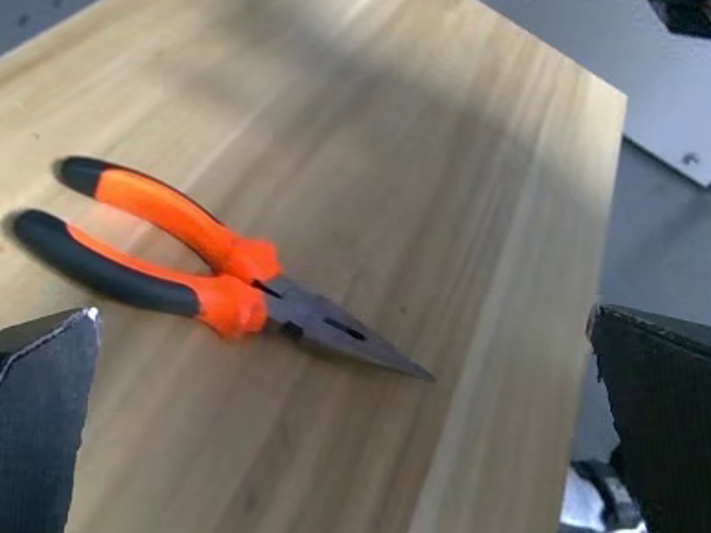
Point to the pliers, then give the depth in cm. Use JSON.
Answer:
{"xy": [217, 284], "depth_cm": 25.5}

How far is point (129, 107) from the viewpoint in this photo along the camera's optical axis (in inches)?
12.35

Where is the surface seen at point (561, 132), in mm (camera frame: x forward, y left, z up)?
(469, -129, 85)

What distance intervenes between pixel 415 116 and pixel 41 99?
202mm

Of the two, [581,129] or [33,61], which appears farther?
[581,129]

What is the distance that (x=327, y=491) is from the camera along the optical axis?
0.241 metres

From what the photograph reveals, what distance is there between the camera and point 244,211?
1.001ft

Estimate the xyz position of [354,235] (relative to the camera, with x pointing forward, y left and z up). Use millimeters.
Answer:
(325, 1, 14)

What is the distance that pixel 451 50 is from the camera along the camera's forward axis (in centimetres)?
48.2

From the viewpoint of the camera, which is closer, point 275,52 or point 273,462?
point 273,462

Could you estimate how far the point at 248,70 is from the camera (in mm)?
368

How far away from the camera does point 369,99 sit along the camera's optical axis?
399mm

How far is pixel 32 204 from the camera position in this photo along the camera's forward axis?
26.1 cm

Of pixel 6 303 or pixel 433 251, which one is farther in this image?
pixel 433 251

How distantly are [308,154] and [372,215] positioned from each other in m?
0.043

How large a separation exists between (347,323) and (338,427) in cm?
4.1

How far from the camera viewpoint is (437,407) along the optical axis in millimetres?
283

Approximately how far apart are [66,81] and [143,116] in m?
0.037
